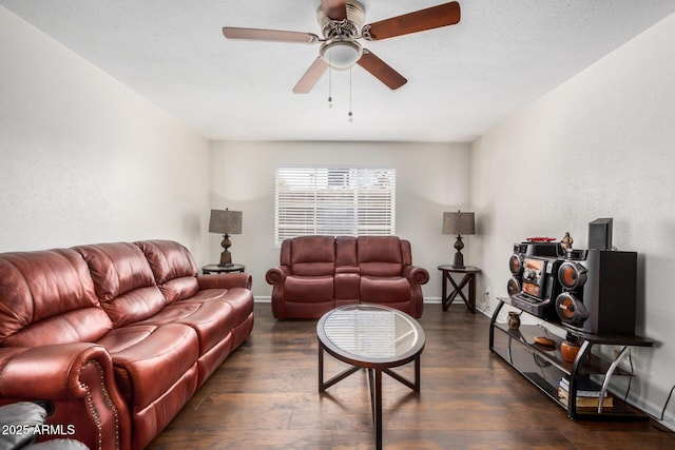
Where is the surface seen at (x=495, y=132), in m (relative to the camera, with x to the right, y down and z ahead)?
(2.14, -1.26, 3.92)

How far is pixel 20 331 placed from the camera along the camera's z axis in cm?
151

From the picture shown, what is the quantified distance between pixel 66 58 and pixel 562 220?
14.4 feet

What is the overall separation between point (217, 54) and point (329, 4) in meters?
1.22

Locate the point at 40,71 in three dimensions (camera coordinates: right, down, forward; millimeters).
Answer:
(-2090, -1084, 2035)

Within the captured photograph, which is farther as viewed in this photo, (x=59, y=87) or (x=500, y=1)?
(x=59, y=87)

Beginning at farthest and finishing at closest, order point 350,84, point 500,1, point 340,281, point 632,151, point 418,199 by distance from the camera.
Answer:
point 418,199 → point 340,281 → point 350,84 → point 632,151 → point 500,1

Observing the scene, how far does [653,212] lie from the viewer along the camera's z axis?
190 centimetres

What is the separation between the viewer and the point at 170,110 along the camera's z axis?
11.2 ft

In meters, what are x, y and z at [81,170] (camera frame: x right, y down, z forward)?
(-2.12, -0.45, 2.39)

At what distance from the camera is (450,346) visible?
9.70 ft

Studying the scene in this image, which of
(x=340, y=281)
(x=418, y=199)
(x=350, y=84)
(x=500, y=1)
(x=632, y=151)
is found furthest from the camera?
(x=418, y=199)

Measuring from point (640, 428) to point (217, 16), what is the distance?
12.1ft

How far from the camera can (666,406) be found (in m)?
1.80

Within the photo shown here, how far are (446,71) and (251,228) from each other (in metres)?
3.51

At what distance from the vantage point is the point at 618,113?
2154 mm

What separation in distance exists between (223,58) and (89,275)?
6.25 feet

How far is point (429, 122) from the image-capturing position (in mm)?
3740

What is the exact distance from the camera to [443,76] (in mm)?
2568

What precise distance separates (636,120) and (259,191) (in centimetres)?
429

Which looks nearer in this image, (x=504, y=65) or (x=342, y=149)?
(x=504, y=65)

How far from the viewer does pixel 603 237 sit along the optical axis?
6.72 feet

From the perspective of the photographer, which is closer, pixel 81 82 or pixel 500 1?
pixel 500 1
